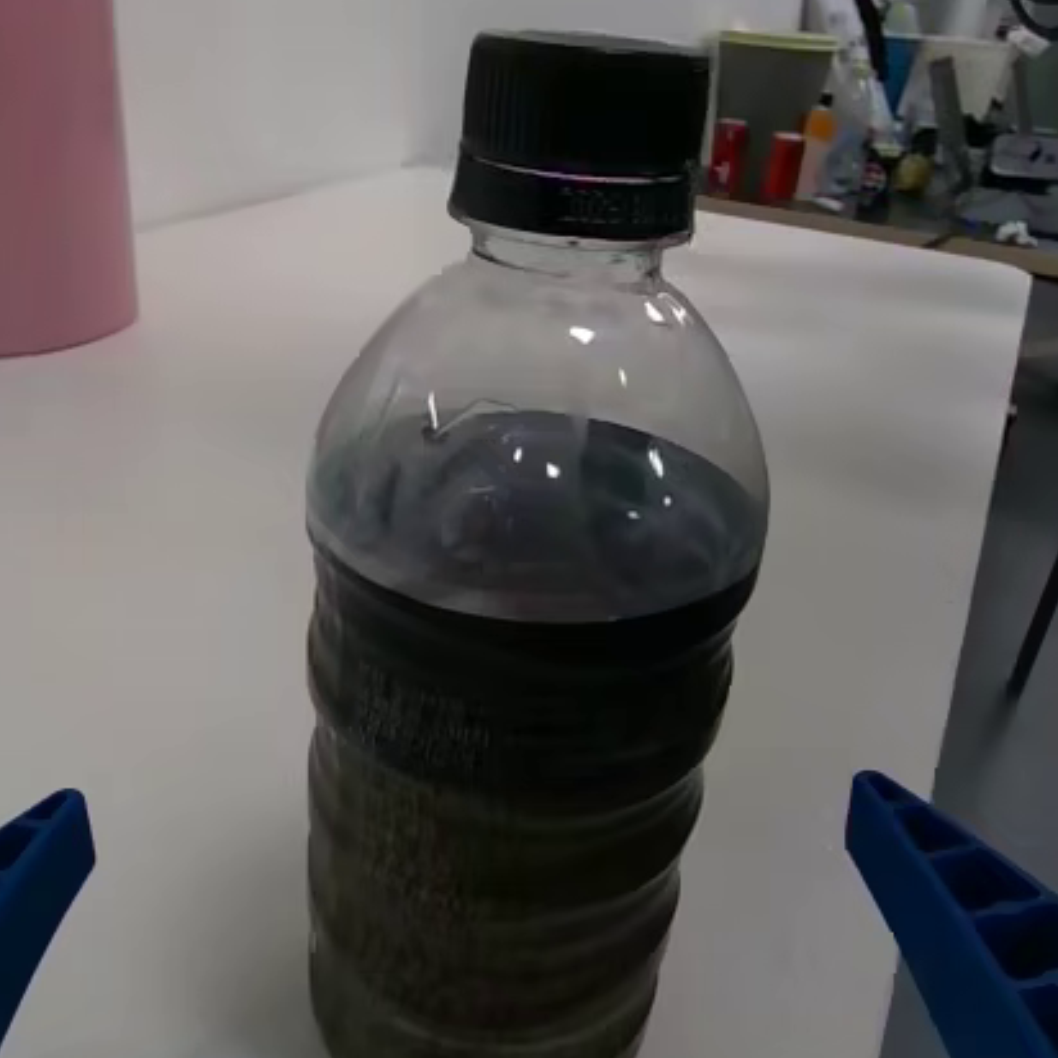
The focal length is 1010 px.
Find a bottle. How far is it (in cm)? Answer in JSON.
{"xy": [535, 535], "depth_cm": 12.3}
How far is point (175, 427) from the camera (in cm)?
45.4
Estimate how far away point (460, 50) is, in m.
1.063
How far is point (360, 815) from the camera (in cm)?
15.5
